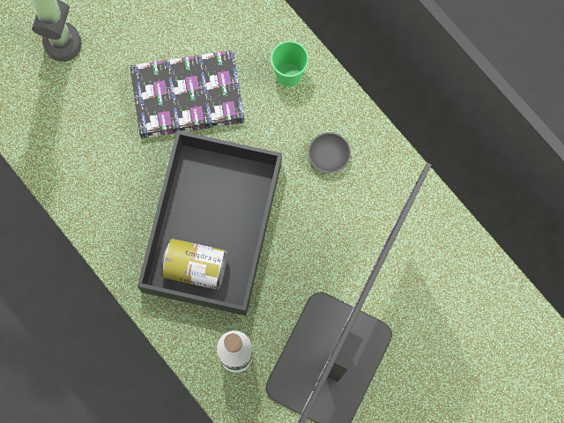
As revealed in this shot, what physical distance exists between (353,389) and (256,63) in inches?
25.90

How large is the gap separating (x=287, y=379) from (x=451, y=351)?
30.8 cm

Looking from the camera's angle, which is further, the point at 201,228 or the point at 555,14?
the point at 555,14

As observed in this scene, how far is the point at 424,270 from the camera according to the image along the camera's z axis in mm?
2128

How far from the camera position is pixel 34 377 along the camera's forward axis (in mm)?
2694

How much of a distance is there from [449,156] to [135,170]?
0.747 metres

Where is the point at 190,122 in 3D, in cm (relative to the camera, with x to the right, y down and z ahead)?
(-17.3, -16.8, 215.0)

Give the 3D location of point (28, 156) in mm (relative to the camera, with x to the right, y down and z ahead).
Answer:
(-484, -105, 2166)

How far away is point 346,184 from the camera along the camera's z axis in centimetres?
216.2

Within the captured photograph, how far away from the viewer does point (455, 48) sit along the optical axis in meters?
2.081

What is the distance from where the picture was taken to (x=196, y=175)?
2.159 metres

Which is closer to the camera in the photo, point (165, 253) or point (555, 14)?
point (165, 253)

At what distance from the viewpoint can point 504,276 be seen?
83.74 inches

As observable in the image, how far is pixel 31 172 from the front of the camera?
2159mm

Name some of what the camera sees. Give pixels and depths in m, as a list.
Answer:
- book (187, 94): 2.162 m
- bottle (234, 351): 1.859 m

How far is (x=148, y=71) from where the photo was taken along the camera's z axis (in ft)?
7.123

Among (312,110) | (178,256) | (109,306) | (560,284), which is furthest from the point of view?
(109,306)

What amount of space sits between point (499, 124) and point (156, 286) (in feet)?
2.343
